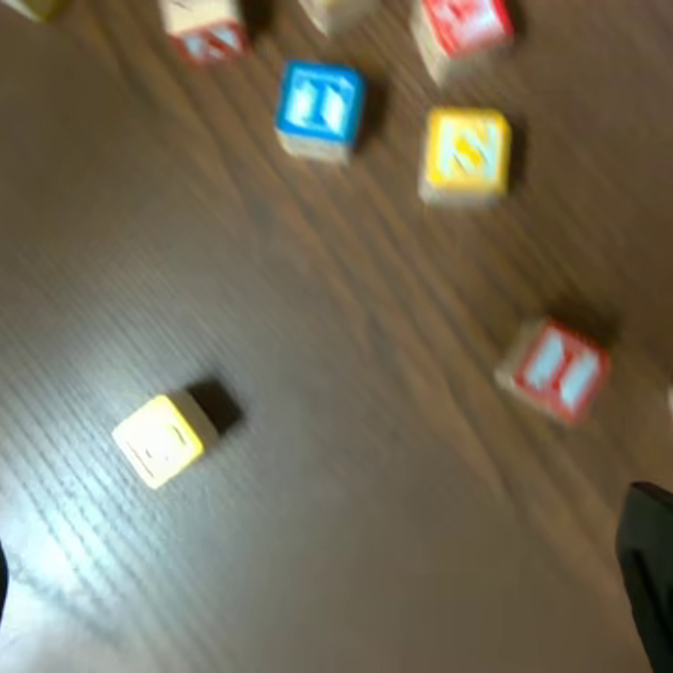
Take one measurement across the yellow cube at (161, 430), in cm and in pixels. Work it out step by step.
Actual size ≈ 3.1 cm
Edges: (143, 406), (187, 464)
Size in pixels = sqrt((187 - 143)^2 + (464 - 406)^2) = 73 px
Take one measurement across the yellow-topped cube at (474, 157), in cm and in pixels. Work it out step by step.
Actual size ≈ 3.3 cm
Edges: (424, 153), (508, 161)
Size in pixels = sqrt((508 - 424)^2 + (161 - 153)^2) = 84 px
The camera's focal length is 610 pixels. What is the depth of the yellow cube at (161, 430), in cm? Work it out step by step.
Distance = focal length * actual size / size in pixels = 610 * 3.1 / 73 = 25.9 cm
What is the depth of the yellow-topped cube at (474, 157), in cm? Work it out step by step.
Distance = focal length * actual size / size in pixels = 610 * 3.3 / 84 = 24.0 cm
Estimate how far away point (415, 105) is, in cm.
27.6
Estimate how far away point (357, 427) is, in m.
0.28
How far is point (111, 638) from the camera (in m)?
0.29
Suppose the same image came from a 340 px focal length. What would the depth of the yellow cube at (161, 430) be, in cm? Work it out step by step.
Distance = focal length * actual size / size in pixels = 340 * 3.1 / 73 = 14.4 cm
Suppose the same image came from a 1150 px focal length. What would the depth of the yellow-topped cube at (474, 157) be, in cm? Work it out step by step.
Distance = focal length * actual size / size in pixels = 1150 * 3.3 / 84 = 45.2 cm
